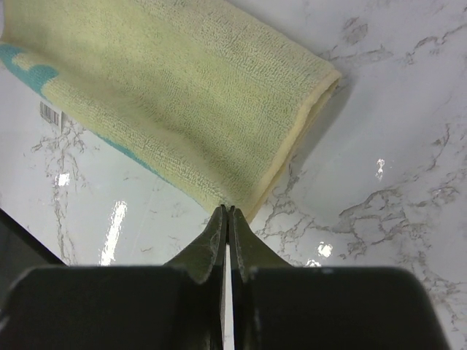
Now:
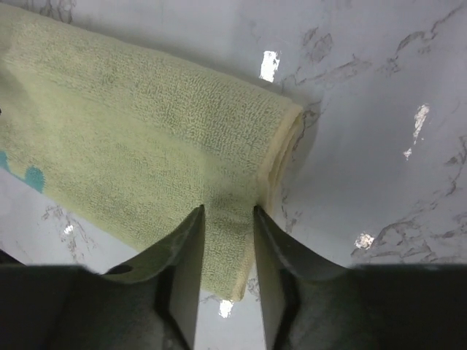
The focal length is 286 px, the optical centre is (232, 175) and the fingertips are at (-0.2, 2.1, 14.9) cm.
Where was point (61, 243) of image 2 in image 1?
[45, 178]
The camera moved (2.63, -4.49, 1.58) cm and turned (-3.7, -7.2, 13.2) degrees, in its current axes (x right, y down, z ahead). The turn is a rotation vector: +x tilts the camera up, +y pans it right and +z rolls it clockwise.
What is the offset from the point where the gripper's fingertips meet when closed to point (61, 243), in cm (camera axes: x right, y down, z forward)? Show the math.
In image 1: (45, 178)
Lens distortion: small
Corrected for the turn = (45, 178) rotated by (3.7, 7.2, -13.2) degrees = (96, 196)
Parallax in y = 196 − 243 = -47 px
Pixels from centre = 196 − 175 = 21 px
Depth = (focal length × move down − pixels from centre × move ahead) ÷ parallax = (286 × (-4.49) − 21 × 1.58) ÷ (-47) = (-1284.14 − 33.18) ÷ (-47) = -1317.32 ÷ (-47) = 28.0 cm
Right of the camera = (x − centre x) × depth ÷ focal length = (61 − 232) × 28.0 ÷ 286 = -16.7 cm
Down from the camera = (y − centre y) × depth ÷ focal length = (243 − 175) × 28.0 ÷ 286 = 6.7 cm
From the fingertips = (right, down, depth) − fingertips = (-16.7, 6.7, 28.0) − (-0.2, 2.1, 14.9) = (-16.5, 4.6, 13.1) cm
Between the fingers? no
